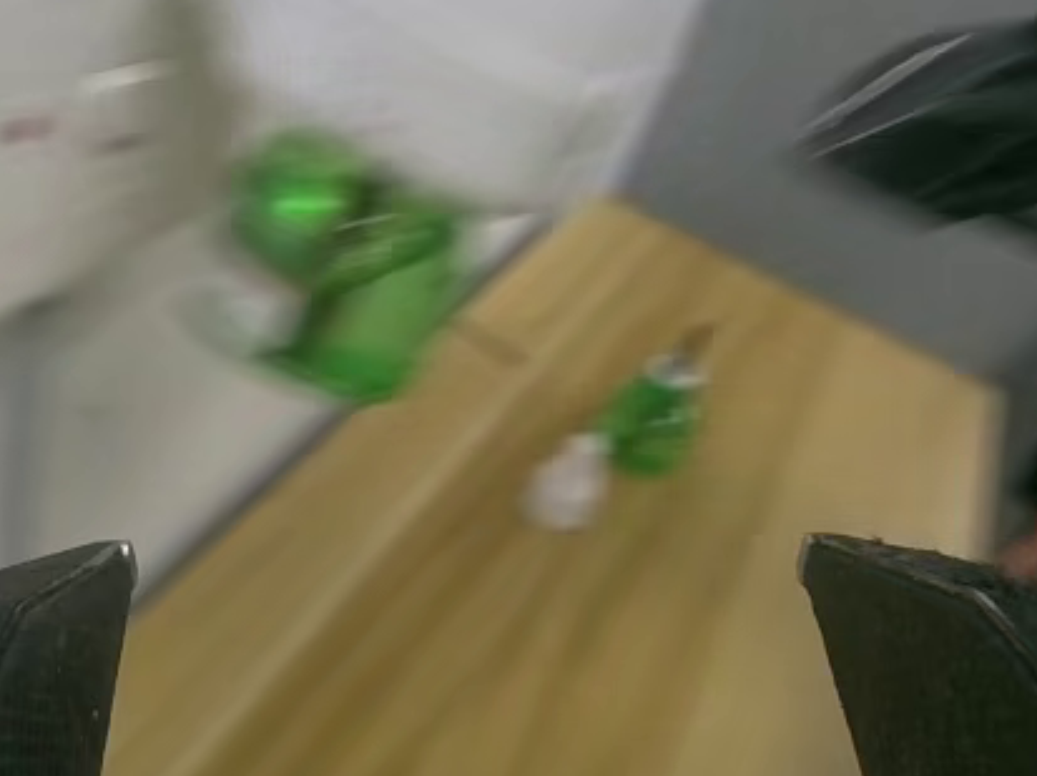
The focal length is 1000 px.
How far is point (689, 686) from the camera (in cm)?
38.8
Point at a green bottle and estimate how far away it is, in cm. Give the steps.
Pixel: (651, 420)
Edges: (615, 394), (699, 405)
Apparent size = √((699 − 615)² + (405 − 394)²) = 85 px
Actual size ≈ 4.0 cm
Depth = focal length × actual size / apparent size = 1000 × 4.0 / 85 = 47.1 cm
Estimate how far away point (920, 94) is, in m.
0.158
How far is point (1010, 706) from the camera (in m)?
0.070
